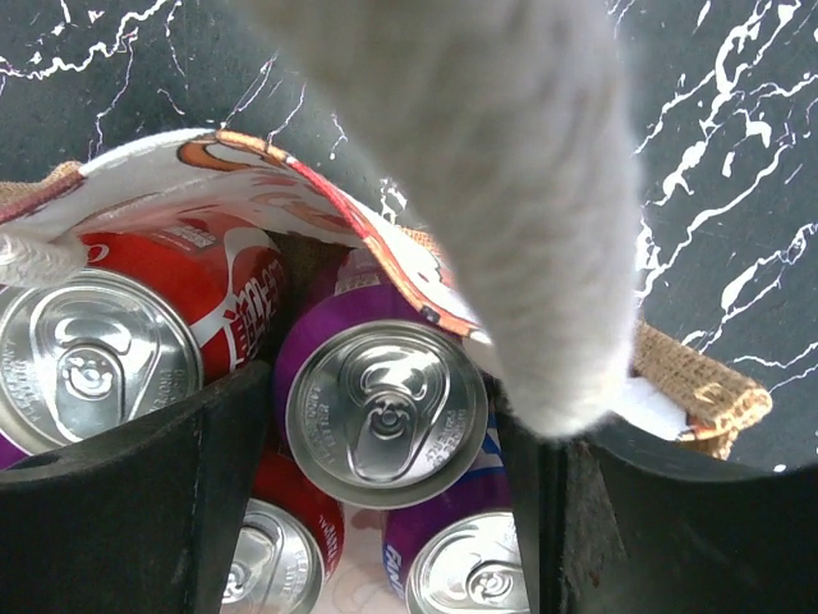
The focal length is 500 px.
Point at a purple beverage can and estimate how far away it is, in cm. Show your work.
Position in the image: (381, 402)
Edges: (297, 323), (454, 481)
Size in the image = sqrt((454 - 297)^2 + (481 - 323)^2) = 223 px
Physical size ≈ 6.0 cm
Depth = focal length * physical size / size in the image = 500 * 6.0 / 223 = 13.5 cm
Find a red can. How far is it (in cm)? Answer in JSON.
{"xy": [211, 262], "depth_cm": 14.0}
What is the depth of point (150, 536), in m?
0.079
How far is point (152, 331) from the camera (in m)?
0.119
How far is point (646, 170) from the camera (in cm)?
23.9
